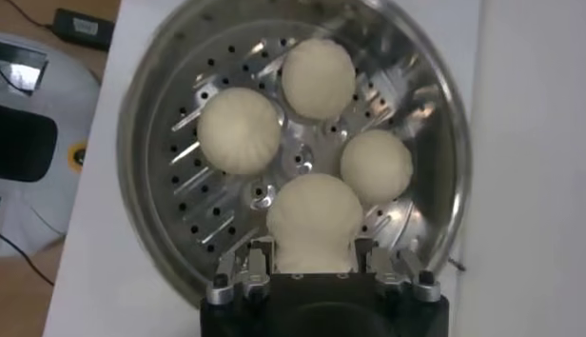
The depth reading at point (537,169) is 478 mm.
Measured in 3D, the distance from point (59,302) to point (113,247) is 84 mm.
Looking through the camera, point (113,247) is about 394 mm away.
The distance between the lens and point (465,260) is 537 mm.
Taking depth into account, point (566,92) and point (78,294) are 727 mm apart.
